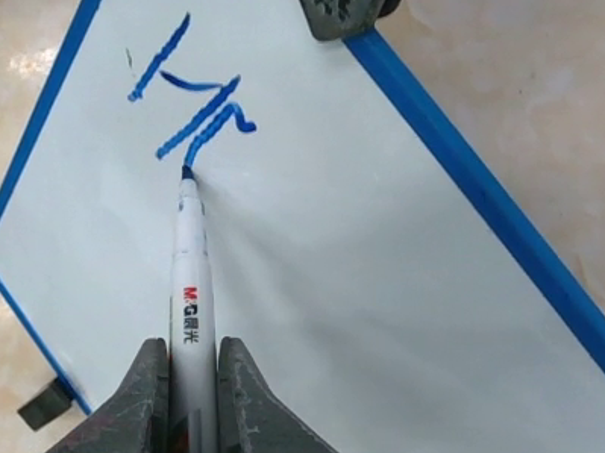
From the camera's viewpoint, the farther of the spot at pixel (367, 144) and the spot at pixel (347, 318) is the spot at pixel (347, 318).
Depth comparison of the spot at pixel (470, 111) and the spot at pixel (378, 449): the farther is the spot at pixel (470, 111).
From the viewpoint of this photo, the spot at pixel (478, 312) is 14.4 centimeters away.
